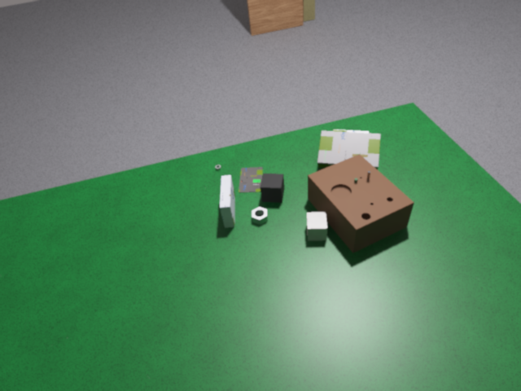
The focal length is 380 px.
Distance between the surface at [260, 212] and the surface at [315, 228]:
14 cm
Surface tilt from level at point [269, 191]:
88 degrees
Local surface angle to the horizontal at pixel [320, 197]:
89 degrees
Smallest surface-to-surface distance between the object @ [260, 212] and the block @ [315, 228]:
8 cm
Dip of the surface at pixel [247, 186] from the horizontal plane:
0 degrees
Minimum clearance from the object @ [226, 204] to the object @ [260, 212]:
4 cm
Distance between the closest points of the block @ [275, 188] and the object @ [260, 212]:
3 cm
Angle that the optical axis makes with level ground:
45 degrees
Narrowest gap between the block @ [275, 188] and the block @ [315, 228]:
8 cm
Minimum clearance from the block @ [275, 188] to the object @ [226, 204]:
6 cm
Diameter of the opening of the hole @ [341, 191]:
4 cm
